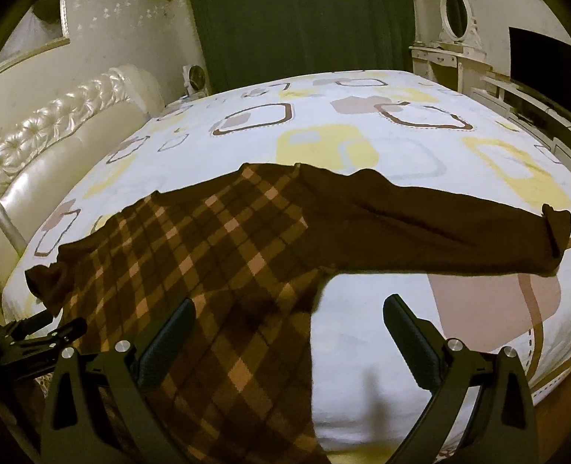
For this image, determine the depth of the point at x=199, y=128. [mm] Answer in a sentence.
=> The depth of the point at x=199, y=128 is 699 millimetres.
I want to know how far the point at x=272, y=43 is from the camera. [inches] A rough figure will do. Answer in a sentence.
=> The point at x=272, y=43 appears at a camera distance of 74 inches.
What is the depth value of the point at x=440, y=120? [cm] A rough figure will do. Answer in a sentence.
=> The z-distance from the camera to the point at x=440, y=120 is 42 centimetres.
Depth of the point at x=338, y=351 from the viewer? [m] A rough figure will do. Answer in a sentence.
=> The distance from the camera to the point at x=338, y=351 is 0.16 metres.
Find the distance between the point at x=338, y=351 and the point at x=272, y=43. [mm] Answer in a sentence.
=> Measured in 3D, the distance from the point at x=338, y=351 to the point at x=272, y=43 is 2764 millimetres.
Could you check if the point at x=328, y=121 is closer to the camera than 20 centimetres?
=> no
